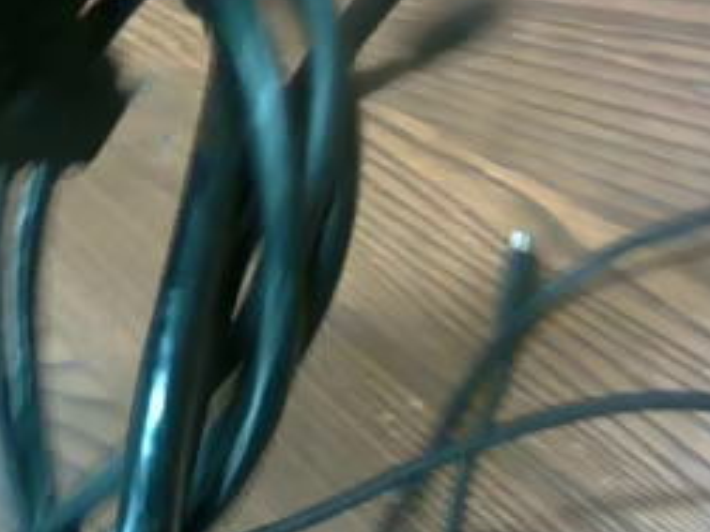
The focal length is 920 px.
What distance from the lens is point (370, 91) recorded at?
1.277 feet

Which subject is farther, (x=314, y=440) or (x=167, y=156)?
(x=167, y=156)

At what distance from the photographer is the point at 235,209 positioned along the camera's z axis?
0.103 meters

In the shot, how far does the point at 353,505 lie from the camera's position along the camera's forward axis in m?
0.311

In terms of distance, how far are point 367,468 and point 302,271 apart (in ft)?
0.717

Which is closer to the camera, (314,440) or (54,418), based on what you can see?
(314,440)

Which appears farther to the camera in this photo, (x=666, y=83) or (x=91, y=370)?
(x=91, y=370)

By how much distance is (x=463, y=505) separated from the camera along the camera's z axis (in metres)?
0.296

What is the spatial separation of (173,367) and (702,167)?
0.256 m

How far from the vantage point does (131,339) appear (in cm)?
38.9

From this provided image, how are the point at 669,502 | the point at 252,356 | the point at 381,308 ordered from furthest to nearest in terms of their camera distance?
the point at 381,308
the point at 669,502
the point at 252,356

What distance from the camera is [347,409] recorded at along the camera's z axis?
1.079 ft

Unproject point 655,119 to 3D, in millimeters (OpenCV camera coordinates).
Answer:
(94, -47, 329)

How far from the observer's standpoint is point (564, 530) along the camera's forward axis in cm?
28.1

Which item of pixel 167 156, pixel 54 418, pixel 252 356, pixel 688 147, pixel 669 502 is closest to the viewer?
pixel 252 356

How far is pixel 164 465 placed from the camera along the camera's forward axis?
0.291 ft

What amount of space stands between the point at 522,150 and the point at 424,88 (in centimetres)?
5.4

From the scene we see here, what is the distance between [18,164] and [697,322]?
0.224m

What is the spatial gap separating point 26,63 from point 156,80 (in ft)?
1.152

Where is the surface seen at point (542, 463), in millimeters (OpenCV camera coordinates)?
(55, 60, 292)

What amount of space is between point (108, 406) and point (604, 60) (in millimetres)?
230

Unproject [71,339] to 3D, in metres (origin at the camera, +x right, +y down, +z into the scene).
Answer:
(-0.130, 0.033, 0.405)

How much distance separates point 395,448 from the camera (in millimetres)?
314
